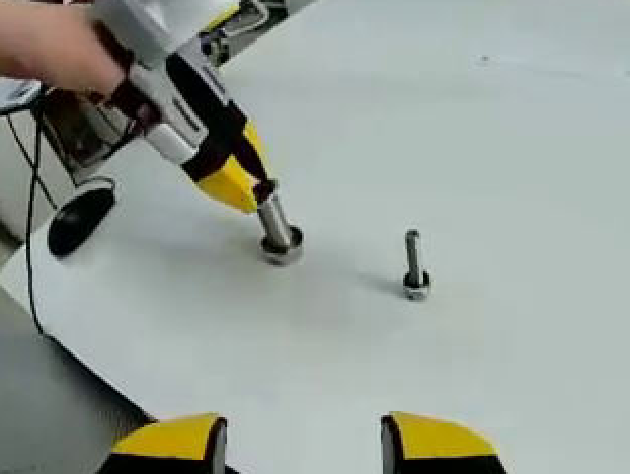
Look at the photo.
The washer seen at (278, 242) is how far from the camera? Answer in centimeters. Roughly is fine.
35
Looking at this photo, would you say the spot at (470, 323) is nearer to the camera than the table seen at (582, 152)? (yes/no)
yes
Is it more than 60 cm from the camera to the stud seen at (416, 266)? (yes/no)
no
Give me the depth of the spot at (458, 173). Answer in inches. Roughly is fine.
15
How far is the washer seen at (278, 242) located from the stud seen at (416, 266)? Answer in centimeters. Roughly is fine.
12
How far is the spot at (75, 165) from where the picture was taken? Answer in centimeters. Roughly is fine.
229
